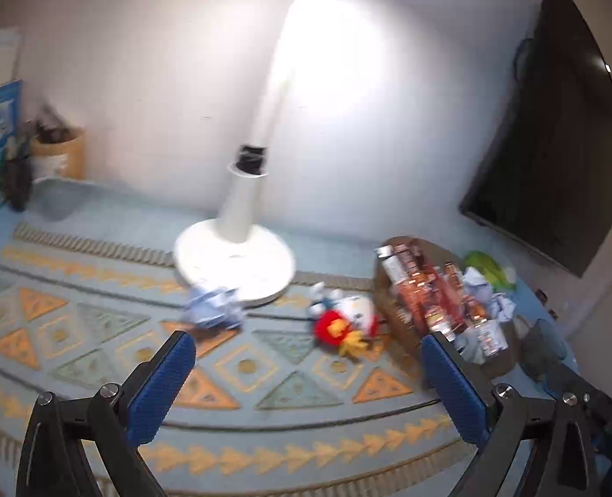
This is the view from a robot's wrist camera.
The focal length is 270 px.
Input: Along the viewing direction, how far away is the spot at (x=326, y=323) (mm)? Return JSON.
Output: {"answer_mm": 278}
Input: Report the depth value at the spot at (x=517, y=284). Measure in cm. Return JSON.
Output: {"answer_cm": 51.3}
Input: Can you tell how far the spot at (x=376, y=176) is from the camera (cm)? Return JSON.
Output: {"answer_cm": 42.7}
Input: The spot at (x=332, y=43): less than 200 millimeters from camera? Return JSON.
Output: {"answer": false}
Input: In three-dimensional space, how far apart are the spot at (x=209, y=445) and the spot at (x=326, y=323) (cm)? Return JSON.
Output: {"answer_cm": 17.0}
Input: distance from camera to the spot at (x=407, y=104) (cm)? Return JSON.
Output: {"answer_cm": 35.4}
